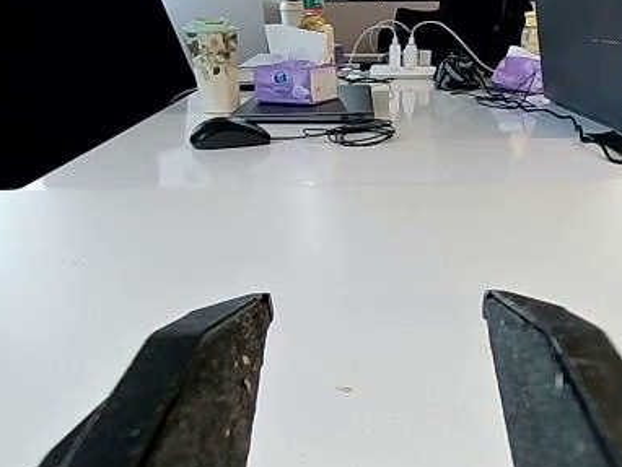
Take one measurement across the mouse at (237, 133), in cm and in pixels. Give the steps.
Physical span ≈ 9.6 cm
Edge pixels: (192, 133), (267, 133)
Apparent span = 267 − 192 = 75 px
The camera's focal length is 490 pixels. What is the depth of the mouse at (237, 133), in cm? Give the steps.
Depth = focal length × physical span ÷ apparent span = 490 × 9.6 ÷ 75 = 62.7 cm
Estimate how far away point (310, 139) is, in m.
0.71
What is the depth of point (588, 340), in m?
0.07
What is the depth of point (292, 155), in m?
0.63
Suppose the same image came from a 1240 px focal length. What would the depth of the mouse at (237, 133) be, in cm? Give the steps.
Depth = focal length × physical span ÷ apparent span = 1240 × 9.6 ÷ 75 = 158.7 cm
